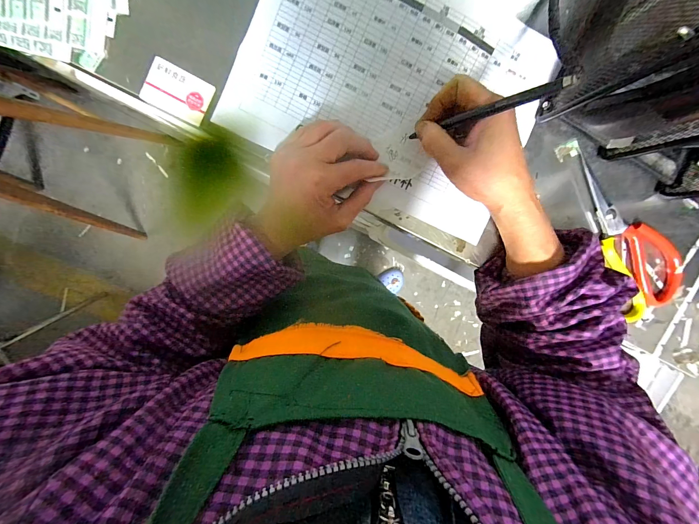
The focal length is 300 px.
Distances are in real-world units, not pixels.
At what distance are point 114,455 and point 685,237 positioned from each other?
561mm

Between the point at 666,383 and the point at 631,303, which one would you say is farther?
the point at 666,383

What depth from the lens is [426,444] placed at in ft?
0.590

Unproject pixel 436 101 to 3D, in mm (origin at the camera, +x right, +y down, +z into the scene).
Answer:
(76, -142, 263)

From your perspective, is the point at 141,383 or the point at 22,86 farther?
the point at 22,86

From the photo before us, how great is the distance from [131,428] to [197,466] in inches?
2.22

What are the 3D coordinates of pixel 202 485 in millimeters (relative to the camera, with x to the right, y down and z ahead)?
(-73, 111, 147)

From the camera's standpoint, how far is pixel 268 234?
29.2 centimetres

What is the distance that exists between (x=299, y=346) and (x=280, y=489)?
4.25 inches

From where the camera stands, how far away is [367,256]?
1.289m

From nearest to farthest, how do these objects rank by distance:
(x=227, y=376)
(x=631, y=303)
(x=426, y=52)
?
1. (x=227, y=376)
2. (x=426, y=52)
3. (x=631, y=303)

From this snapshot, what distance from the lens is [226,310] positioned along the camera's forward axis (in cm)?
29.1

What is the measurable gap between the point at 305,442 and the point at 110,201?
1335 millimetres

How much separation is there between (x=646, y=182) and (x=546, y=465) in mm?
325

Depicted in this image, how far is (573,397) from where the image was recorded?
247 mm

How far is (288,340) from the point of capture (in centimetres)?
24.9

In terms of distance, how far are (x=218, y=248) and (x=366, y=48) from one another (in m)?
0.239

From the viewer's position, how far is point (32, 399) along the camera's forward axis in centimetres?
19.0

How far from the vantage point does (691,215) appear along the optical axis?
0.336 metres

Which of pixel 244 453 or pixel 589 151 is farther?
pixel 589 151

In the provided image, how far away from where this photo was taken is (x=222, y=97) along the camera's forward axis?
28.7 cm

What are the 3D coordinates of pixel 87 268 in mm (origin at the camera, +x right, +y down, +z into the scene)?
(-990, 22, 1120)

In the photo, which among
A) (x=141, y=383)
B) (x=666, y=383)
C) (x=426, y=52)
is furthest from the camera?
(x=666, y=383)
